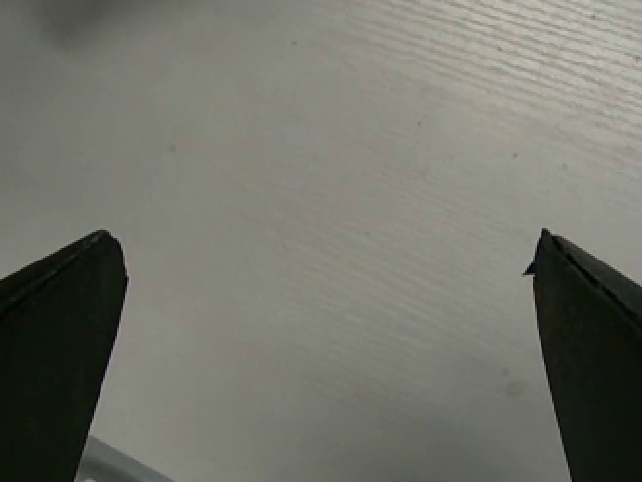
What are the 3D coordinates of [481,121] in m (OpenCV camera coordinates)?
(0.064, -0.048, 0.300)

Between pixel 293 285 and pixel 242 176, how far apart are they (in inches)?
2.03

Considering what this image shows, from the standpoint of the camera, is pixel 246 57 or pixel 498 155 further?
pixel 246 57

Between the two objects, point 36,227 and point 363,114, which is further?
point 36,227

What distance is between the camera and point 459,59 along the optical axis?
302mm

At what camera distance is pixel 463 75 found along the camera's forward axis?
0.30 metres

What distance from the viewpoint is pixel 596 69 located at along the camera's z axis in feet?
0.94

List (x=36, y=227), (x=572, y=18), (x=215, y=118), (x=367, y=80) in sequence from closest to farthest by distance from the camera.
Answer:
(x=572, y=18) < (x=367, y=80) < (x=215, y=118) < (x=36, y=227)

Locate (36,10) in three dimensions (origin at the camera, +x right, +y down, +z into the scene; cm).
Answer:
(-13.5, -10.9, 35.8)

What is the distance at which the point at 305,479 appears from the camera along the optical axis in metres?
0.33

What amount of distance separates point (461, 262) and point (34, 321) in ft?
0.71

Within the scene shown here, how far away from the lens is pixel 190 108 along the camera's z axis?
1.104ft

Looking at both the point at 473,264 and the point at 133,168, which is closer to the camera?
the point at 473,264

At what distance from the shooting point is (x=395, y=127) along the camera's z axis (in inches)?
12.22

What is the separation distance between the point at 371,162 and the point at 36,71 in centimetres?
16.8

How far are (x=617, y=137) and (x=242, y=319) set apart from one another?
170mm

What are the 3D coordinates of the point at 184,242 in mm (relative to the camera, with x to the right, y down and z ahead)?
(-59, 0, 339)

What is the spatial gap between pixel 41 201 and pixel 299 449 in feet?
0.53

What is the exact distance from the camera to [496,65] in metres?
0.30

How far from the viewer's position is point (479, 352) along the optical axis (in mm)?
305

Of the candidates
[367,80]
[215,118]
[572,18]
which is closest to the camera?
[572,18]

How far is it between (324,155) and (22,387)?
0.22 metres

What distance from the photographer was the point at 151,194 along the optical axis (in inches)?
13.51
